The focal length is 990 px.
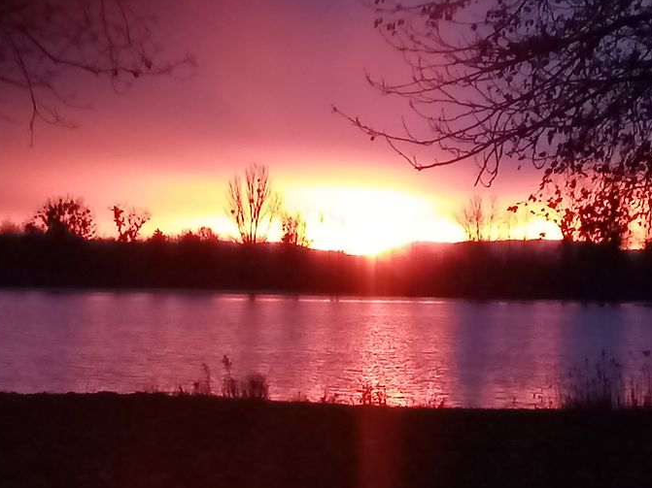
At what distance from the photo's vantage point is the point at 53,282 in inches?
2094

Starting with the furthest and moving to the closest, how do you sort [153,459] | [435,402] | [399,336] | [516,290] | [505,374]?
[516,290]
[399,336]
[505,374]
[435,402]
[153,459]

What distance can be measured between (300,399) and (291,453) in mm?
5498

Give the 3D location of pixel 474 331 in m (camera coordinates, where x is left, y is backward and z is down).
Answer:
(-5.01, -33.29, 2.95)

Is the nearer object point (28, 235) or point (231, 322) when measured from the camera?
point (231, 322)

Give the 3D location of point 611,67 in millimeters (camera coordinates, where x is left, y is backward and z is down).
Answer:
(-2519, -8690, -1559)

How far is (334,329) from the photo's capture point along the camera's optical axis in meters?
33.3

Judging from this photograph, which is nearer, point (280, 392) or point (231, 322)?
point (280, 392)

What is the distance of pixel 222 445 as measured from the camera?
9.67 meters

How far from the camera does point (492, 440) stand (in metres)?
10.2

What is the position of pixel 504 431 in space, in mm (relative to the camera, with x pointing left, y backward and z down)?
(-1930, -10665, 2025)

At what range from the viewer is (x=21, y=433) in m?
9.93

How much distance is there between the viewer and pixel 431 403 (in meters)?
16.0

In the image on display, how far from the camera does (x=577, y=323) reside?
35999 mm

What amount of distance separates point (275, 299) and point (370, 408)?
41.2 metres

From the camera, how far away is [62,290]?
52392mm

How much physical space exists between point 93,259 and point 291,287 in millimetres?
10733

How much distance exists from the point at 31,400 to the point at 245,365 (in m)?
10.6

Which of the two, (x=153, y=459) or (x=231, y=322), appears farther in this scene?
(x=231, y=322)

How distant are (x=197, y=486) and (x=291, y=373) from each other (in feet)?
41.2

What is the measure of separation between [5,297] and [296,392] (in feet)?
110

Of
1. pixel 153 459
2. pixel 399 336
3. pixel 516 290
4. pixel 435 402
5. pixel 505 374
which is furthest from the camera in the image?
pixel 516 290

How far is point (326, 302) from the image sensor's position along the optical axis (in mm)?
51607
